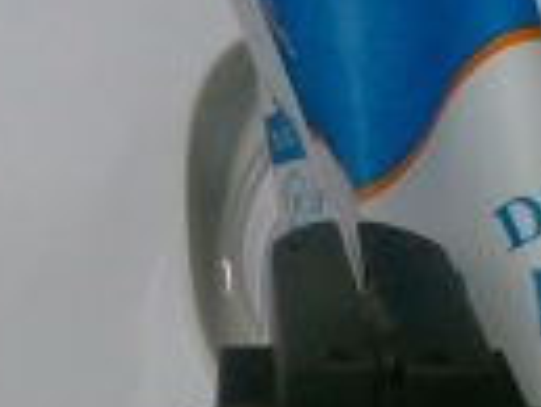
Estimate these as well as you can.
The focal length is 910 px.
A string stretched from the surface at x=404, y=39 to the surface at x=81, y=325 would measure sixteen centimetres.
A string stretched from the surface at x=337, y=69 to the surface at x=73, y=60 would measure sixteen centimetres.
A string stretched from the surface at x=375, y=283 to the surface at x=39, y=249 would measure eighteen centimetres.
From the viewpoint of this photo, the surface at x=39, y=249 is twenty-seven centimetres away.
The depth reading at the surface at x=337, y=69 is fourteen centimetres.
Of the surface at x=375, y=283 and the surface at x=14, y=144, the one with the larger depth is the surface at x=14, y=144.
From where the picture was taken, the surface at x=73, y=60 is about twenty-eight centimetres away.
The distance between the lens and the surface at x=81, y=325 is twenty-six centimetres.
